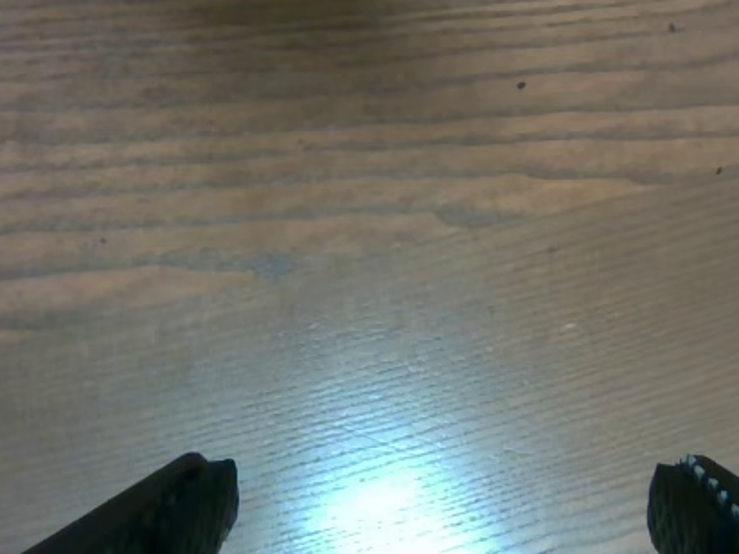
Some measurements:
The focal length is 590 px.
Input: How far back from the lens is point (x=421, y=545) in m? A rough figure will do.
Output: About 0.26m.
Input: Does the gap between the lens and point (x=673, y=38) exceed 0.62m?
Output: No.
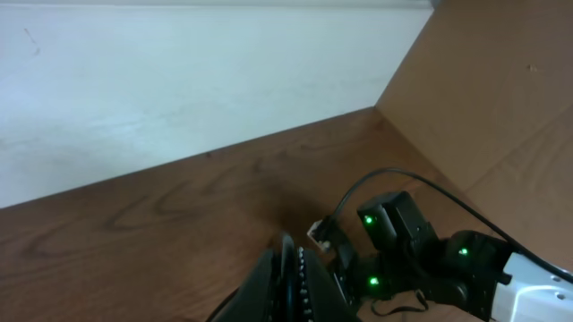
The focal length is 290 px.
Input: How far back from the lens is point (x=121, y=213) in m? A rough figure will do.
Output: About 0.56m.
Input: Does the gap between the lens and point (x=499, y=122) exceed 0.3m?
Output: Yes.
